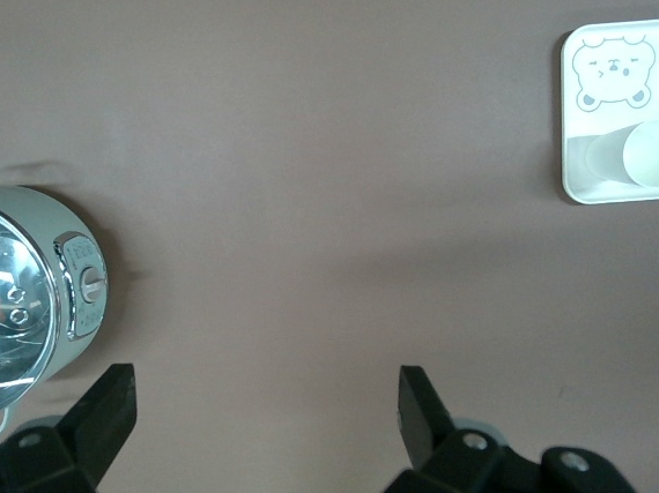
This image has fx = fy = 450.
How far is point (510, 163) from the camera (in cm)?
57.4
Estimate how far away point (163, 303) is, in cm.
59.7
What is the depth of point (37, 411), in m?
0.61
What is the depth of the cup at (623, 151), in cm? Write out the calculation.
Real size ≈ 6.1 cm
Edge pixels: (623, 129), (623, 181)
Size in the image = 181 - 129 = 52 px
Distance from the camera = focal length · real size / size in the image = 450 · 6.1 / 52 = 52.8 cm
